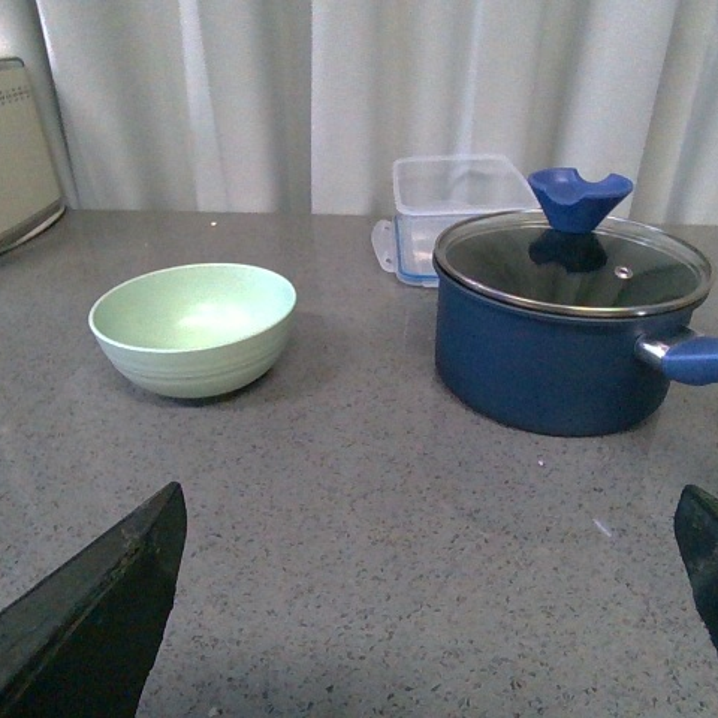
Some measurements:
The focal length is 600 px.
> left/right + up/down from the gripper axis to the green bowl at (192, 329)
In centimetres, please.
Left 14.2 cm, then down 13.0 cm
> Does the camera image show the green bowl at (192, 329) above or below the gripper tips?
Above
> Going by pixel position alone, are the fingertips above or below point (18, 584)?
Above
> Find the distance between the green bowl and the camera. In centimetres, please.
44.6 cm
